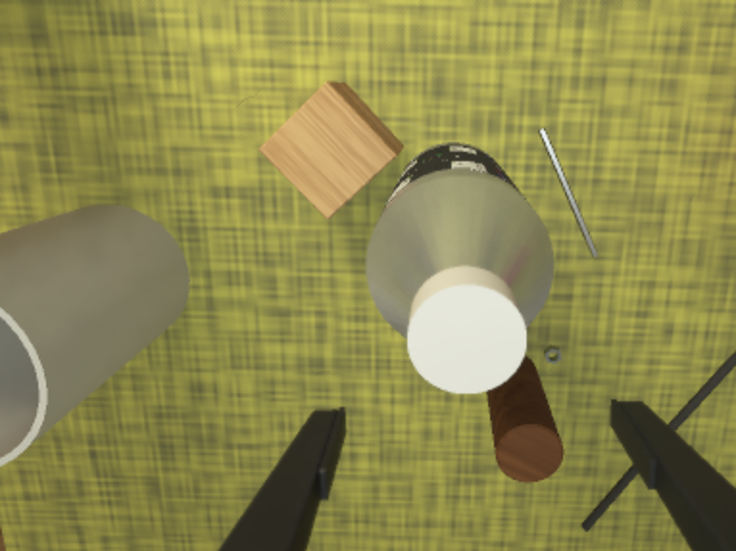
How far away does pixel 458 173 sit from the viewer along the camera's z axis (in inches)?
6.32

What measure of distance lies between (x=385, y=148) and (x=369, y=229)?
0.07 meters

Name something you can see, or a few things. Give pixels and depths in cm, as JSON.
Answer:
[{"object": "bottle", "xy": [456, 231], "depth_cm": 14.1}, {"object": "nut", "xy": [556, 358], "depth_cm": 29.8}, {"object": "cube", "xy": [331, 146], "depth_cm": 22.7}, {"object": "cylinder", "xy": [523, 427], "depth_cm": 24.1}]

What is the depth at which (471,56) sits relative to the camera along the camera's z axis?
9.57 inches

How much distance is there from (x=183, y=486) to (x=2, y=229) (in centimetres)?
20.2

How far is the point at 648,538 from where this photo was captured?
0.34 metres

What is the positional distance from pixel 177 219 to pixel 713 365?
0.34 m

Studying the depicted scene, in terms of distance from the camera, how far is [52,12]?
27.1 centimetres

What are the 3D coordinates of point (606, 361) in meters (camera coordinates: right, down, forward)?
(0.153, 0.054, 0.297)

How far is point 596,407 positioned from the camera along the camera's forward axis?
31.0 cm

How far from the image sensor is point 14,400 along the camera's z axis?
0.28 metres

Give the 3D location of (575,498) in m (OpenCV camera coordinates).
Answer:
(0.145, 0.150, 0.338)

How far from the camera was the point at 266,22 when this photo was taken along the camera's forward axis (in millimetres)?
254

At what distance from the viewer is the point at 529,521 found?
0.35 m
